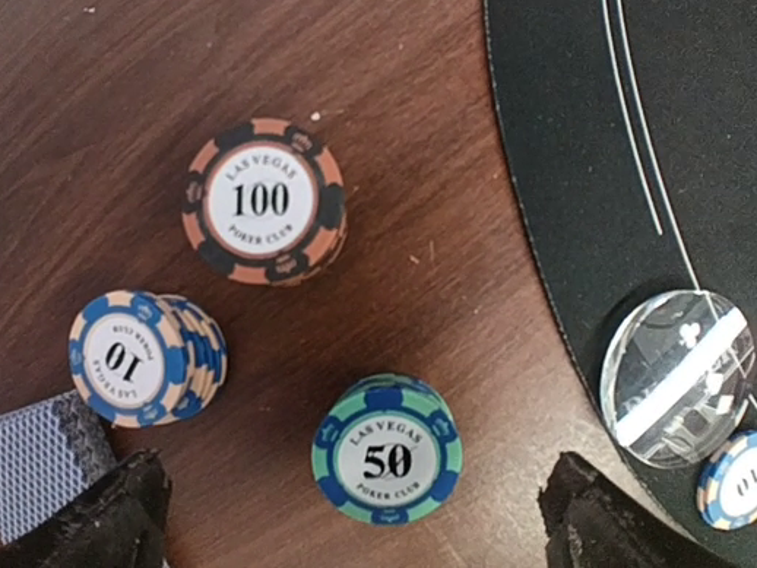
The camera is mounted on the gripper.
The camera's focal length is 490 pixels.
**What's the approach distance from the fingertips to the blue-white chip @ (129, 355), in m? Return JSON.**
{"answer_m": 0.039}

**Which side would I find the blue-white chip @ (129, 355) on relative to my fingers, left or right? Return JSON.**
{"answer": "left"}

